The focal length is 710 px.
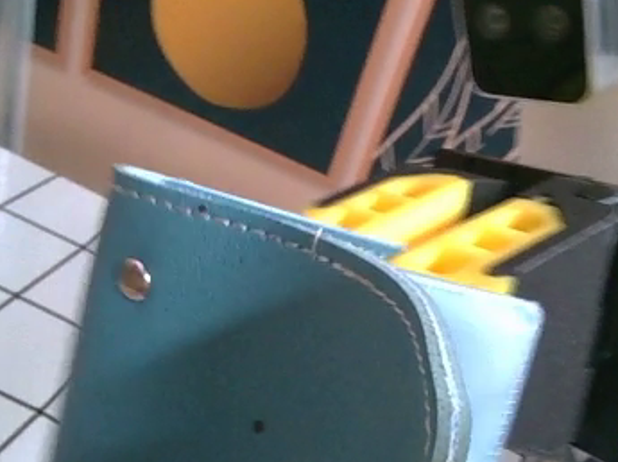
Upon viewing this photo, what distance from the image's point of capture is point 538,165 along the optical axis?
20.1cm

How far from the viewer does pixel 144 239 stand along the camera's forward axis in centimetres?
11.8

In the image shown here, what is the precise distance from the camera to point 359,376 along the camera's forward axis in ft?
0.33

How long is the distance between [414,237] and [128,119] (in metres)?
0.76

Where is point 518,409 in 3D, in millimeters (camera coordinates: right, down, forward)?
(43, 37, 140)

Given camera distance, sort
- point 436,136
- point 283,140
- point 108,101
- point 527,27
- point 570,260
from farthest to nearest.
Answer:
point 108,101 > point 283,140 > point 436,136 > point 527,27 > point 570,260

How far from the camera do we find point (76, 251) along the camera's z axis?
0.76 m

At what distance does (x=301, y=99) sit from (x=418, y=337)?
72.2cm

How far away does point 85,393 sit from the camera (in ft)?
0.41

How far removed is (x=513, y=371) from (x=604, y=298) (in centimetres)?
6.9

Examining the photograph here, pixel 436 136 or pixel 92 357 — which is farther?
pixel 436 136

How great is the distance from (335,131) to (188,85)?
0.18 metres

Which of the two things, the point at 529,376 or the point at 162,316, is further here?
the point at 529,376

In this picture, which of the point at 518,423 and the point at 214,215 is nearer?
the point at 214,215

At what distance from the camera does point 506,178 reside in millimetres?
190

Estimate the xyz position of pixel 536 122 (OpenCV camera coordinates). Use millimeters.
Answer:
(65, -31, 197)

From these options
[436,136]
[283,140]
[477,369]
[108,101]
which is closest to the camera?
[477,369]

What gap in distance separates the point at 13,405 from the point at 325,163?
407 millimetres

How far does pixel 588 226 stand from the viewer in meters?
0.14

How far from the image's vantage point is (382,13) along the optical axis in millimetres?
719

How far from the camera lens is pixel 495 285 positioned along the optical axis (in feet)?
0.42

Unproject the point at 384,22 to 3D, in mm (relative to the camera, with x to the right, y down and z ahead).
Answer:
(77, -210, 722)

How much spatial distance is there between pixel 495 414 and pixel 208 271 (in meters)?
0.05
